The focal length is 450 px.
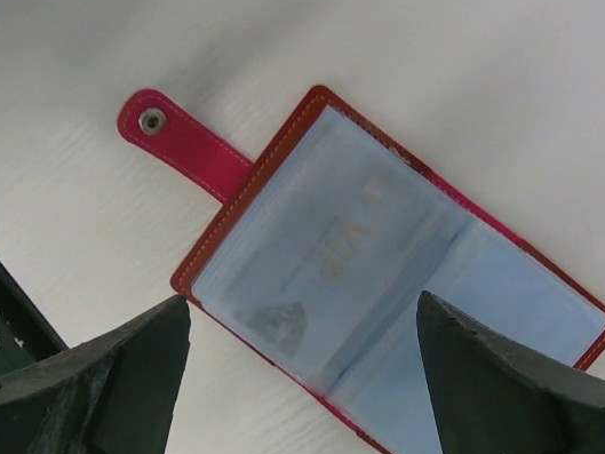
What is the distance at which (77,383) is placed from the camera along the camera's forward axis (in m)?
0.077

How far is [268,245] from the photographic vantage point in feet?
0.590

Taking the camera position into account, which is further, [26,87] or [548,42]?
[26,87]

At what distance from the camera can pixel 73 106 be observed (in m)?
0.193

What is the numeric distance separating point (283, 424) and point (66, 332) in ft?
0.344

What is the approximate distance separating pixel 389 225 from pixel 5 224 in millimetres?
167

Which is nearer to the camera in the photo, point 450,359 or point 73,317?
point 450,359

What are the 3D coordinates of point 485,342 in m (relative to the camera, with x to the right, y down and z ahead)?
(0.042, 0.026, 0.099)

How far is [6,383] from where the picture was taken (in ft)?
0.253

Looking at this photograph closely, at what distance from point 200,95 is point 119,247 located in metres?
0.073

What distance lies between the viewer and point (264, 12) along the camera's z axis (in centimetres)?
18.2

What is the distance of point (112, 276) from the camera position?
0.643 feet

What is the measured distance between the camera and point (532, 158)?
17.5 centimetres

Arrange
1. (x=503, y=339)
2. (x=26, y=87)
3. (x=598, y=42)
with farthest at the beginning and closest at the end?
(x=26, y=87), (x=598, y=42), (x=503, y=339)

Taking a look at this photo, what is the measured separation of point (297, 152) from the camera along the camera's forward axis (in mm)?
178

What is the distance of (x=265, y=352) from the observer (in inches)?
7.16

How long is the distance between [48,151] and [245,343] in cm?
11.8

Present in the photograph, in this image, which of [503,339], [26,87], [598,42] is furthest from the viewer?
[26,87]

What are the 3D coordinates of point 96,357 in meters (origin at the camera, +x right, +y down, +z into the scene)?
(-0.042, 0.026, 0.090)

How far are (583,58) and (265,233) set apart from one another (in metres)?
0.141

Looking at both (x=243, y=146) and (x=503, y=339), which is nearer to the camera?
(x=503, y=339)

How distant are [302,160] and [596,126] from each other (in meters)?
0.116

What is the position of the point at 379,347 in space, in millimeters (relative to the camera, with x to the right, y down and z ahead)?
(31, 48, 177)
